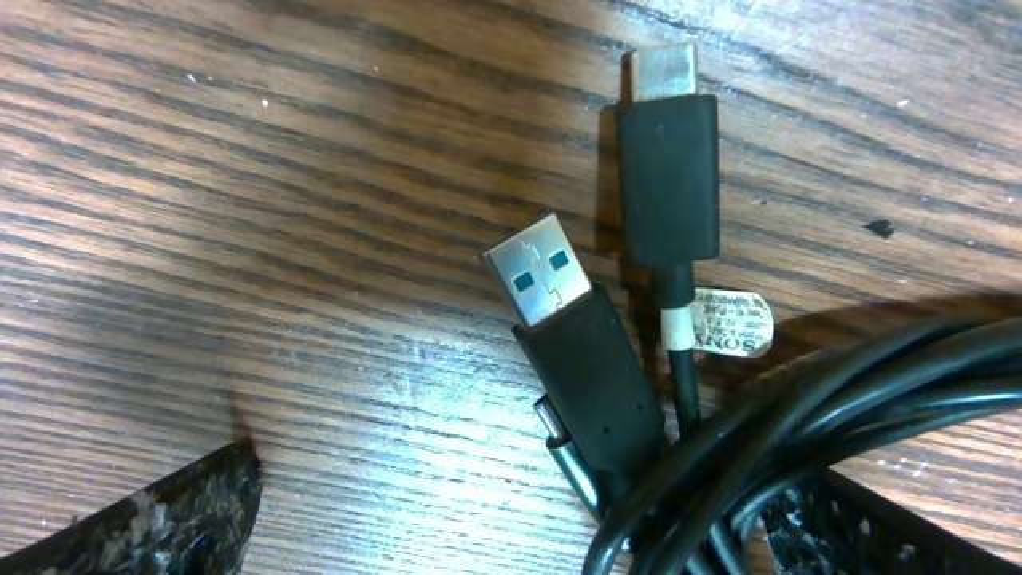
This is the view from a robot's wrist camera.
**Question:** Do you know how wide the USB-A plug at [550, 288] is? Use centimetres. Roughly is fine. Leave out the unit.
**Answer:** 1

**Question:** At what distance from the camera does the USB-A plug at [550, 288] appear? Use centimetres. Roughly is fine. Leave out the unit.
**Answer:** 8

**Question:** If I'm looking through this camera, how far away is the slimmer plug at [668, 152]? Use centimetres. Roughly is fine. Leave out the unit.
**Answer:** 7

